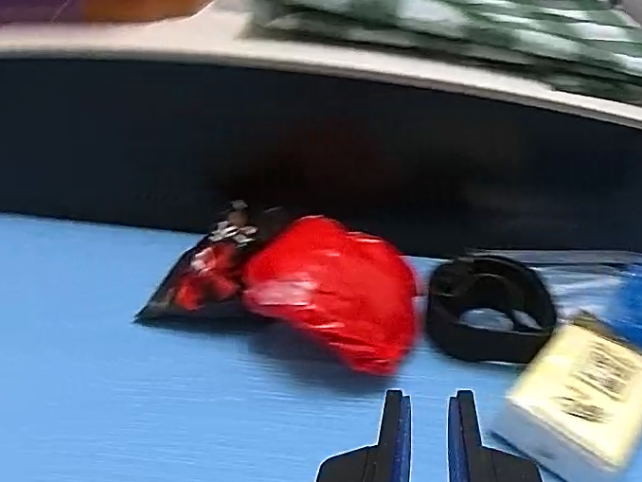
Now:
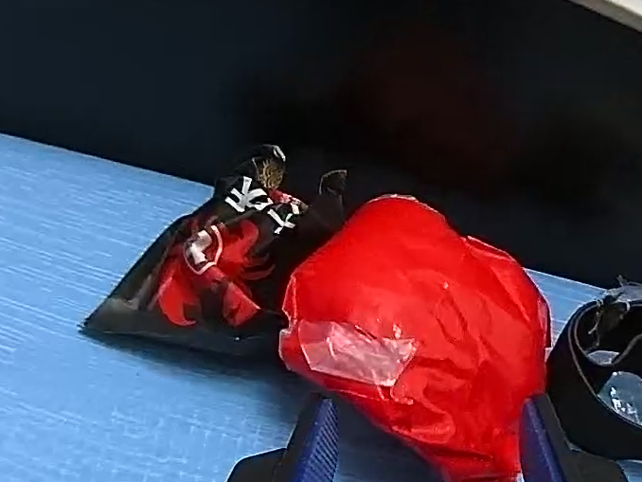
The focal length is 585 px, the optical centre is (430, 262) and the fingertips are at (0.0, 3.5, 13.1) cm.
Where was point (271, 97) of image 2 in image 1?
[230, 171]
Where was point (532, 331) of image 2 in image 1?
[399, 281]
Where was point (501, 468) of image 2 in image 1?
[378, 352]
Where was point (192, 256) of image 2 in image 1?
[196, 267]
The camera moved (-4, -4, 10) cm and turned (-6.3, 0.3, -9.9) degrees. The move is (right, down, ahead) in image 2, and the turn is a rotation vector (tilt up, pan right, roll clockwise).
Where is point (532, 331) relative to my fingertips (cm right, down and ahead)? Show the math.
Same point in image 1: (399, 281)
Lens distortion: small
With the camera's turn undone = (399, 281) rotated by (6.3, -0.3, 9.9) degrees = (399, 211)
Disparity in x = 399 - 532 = -133 px
Pixels from centre = 399 - 430 = -31 px
Depth = (focal length · move right - pixels from centre · move ahead) / disparity = (585 · (-4) - (-31) · 10) / (-133) = (-2340 - (-310)) / (-133) = -2030 / (-133) = 15.3 cm
Right of the camera = (x - centre x) · depth / focal length = (532 - 430) · 15.3 / 585 = 2.7 cm
Down from the camera = (y - centre y) · depth / focal length = (331 - 262) · 15.3 / 585 = 1.8 cm
Offset = (right, down, depth) - fingertips = (2.7, 1.8, 15.3) - (0.0, 3.5, 13.1) = (2.7, -1.7, 2.2) cm
Between the fingers? no
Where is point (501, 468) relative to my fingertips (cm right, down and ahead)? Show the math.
Same point in image 1: (378, 352)
Lens distortion: small
With the camera's turn undone = (378, 352) rotated by (6.3, -0.3, 9.9) degrees = (366, 277)
Disparity in y = 277 - 468 = -191 px
Pixels from centre = 277 - 262 = 15 px
Depth = (focal length · move down - pixels from centre · move ahead) / disparity = (585 · (-4) - 15 · 10) / (-191) = (-2340 - 150) / (-191) = -2490 / (-191) = 13.0 cm
Right of the camera ≈ 1.7 cm
Down from the camera ≈ 4.8 cm
Offset = (right, down, depth) - fingertips = (1.7, 4.8, 13.0) - (0.0, 3.5, 13.1) = (1.7, 1.3, -0.1) cm
Between the fingers? maybe
